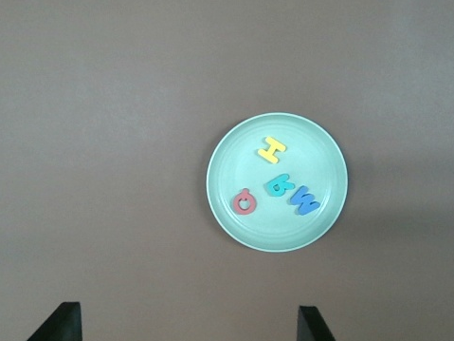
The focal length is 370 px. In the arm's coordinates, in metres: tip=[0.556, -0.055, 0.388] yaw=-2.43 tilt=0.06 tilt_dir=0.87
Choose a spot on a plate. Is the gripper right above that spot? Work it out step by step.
Plate: at (277, 175)
Where the gripper would land: (222, 201)
Error right in the picture ≈ 0.081 m
Error up in the picture ≈ 0.036 m
Picture right, in the arm's axes = (cos(yaw), sin(yaw)) = (cos(-2.43), sin(-2.43)) = (-0.757, -0.653)
Picture up, in the arm's axes = (-sin(yaw), cos(yaw)) = (0.653, -0.757)
Move = error right · picture right + error up · picture up = 0.081 · (-0.757, -0.653) + 0.036 · (0.653, -0.757) = (-0.038, -0.080) m
Target = tip + move = (0.556, -0.055) + (-0.038, -0.080) = (0.518, -0.135) m
Length of the move = √((-0.038)² + (-0.080)²) = 0.089 m
Lined up (within 0.02 m)? 0.089 ≥ 0.02, so no
